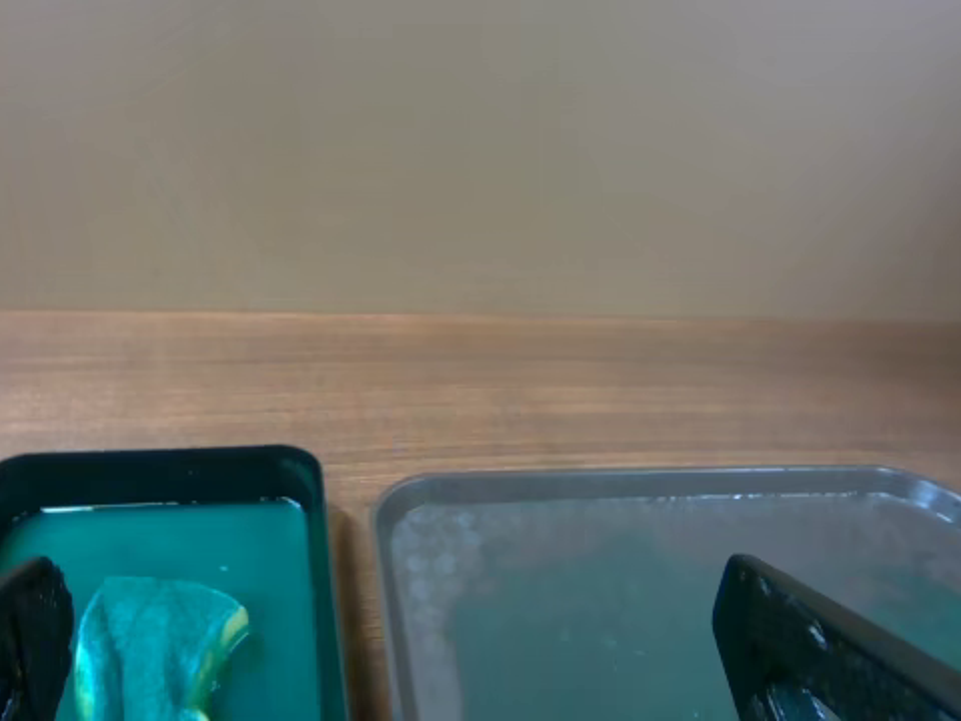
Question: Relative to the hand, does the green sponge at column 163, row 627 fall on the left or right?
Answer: Left.

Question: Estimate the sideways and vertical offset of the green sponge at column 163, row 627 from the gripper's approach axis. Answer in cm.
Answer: Left: 10.0 centimeters / down: 15.5 centimeters.

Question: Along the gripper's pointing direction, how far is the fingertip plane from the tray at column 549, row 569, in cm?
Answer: About 21.0 centimeters.

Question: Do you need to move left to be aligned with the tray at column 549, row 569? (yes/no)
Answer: No.

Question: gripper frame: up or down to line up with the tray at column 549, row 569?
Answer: Down.

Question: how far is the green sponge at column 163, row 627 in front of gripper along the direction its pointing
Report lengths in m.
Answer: About 0.130 meters.

